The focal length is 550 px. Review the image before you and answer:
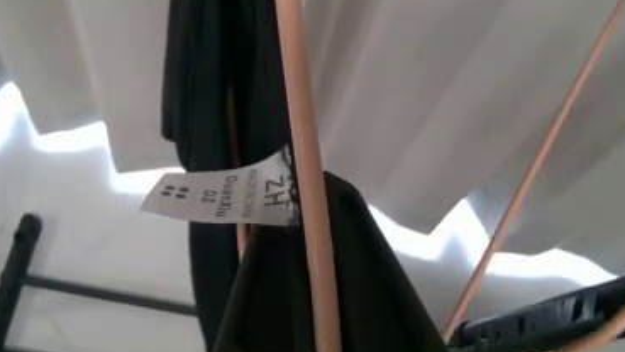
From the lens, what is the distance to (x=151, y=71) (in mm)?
863

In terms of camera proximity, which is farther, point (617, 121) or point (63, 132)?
point (63, 132)

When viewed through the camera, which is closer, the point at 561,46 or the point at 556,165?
the point at 561,46

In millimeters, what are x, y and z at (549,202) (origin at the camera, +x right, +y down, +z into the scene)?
(421, 48, 1019)

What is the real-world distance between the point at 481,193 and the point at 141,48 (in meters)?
0.660

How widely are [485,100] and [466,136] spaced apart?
93 mm

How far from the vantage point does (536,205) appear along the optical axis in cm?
103.3

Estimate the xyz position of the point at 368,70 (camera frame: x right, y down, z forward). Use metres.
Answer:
(0.077, -0.151, 0.804)

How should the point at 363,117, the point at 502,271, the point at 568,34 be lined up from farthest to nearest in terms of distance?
the point at 502,271
the point at 363,117
the point at 568,34

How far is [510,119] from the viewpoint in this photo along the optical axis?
0.847 m

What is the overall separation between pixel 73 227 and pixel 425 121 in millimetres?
691

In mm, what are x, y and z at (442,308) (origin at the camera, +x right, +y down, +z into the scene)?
(256, 265, 1104)

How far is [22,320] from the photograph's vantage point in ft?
3.143

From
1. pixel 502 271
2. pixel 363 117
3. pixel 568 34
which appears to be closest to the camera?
pixel 568 34

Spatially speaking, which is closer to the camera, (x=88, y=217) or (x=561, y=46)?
(x=561, y=46)

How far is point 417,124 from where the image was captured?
0.898m

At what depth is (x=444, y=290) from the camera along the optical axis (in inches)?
43.84

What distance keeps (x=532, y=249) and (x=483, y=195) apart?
0.655 feet

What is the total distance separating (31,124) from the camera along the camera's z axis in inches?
42.75

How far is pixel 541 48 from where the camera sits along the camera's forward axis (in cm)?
72.0

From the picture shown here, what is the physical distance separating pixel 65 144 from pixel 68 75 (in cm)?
19.2

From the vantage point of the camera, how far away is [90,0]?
0.760 meters

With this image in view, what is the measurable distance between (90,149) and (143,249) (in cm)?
23.9
